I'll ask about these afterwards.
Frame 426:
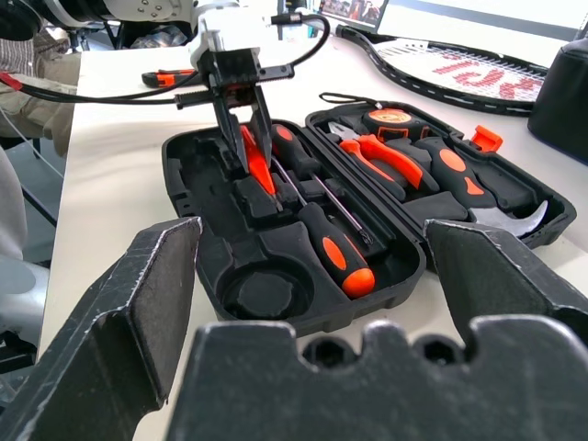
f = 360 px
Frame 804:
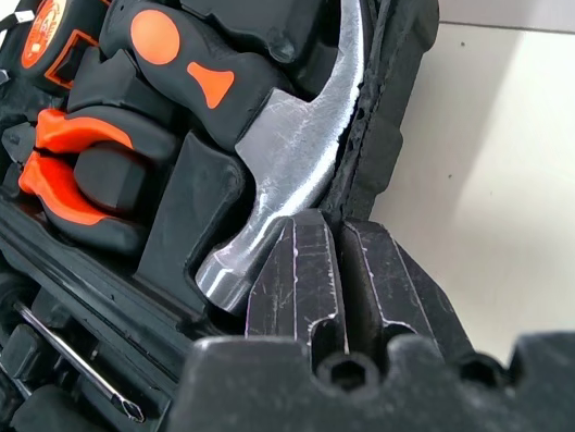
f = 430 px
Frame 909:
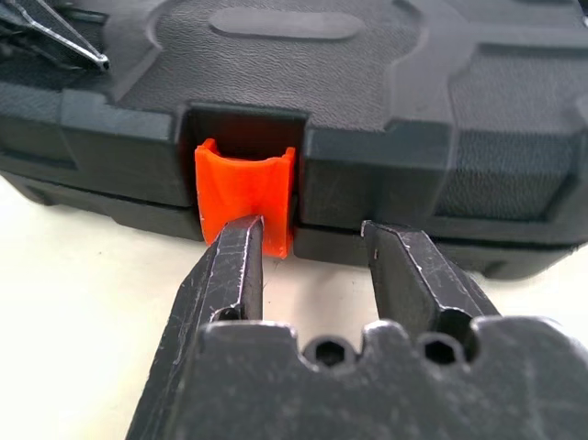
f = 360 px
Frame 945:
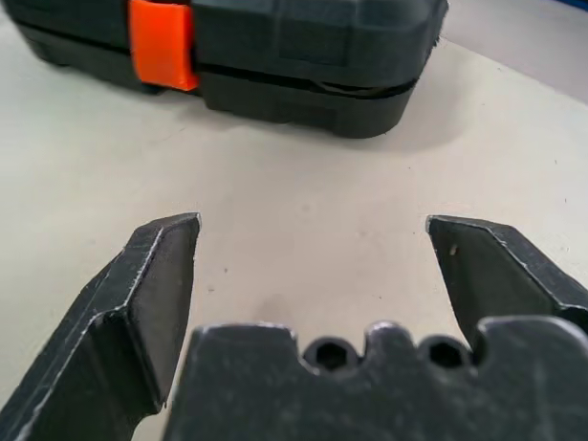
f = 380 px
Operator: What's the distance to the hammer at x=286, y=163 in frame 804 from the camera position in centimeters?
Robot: It's about 11 centimetres away.
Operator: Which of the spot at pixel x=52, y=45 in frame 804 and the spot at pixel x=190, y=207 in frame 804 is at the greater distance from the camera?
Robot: The spot at pixel x=52, y=45 in frame 804 is further away.
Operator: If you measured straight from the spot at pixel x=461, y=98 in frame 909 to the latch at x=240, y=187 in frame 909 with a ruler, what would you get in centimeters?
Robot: ~7 centimetres
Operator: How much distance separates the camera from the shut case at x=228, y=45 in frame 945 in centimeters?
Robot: 17 centimetres or so.
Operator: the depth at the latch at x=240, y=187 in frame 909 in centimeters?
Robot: 10 centimetres from the camera.
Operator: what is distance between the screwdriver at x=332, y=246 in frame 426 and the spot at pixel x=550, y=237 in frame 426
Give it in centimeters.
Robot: Straight line: 16 centimetres.
